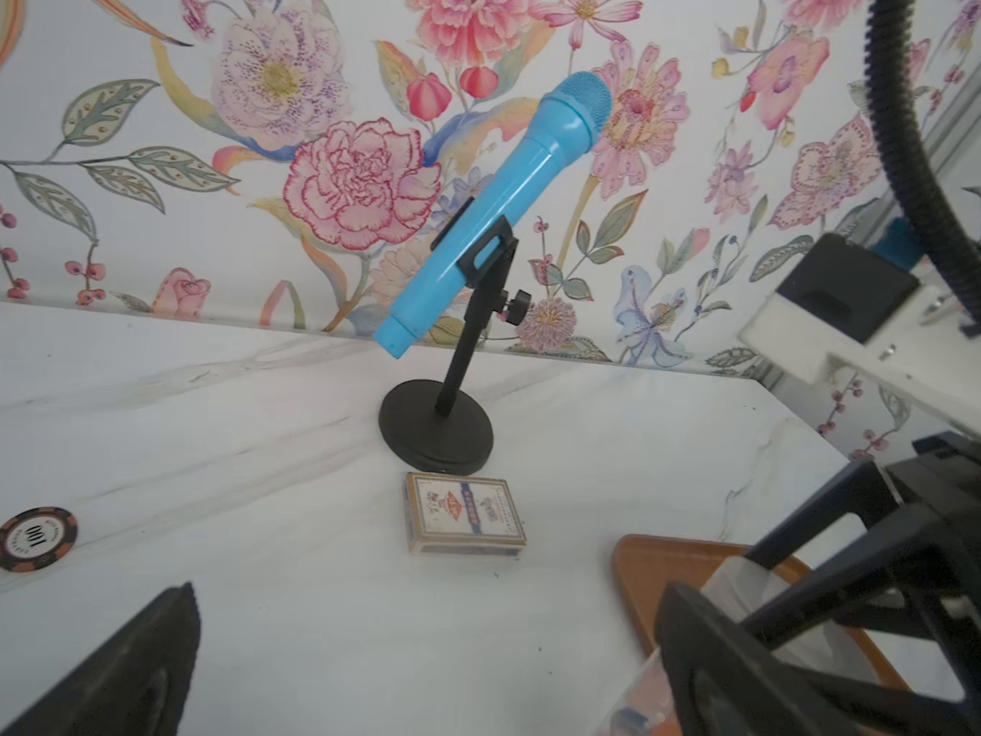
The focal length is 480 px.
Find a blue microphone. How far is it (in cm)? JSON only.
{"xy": [576, 107], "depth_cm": 32.9}
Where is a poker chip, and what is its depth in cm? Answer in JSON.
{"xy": [33, 539], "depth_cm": 28.4}
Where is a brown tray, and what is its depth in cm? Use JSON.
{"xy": [648, 560], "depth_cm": 40.7}
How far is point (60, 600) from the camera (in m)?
0.26
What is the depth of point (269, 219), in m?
0.49
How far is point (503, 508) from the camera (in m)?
0.39
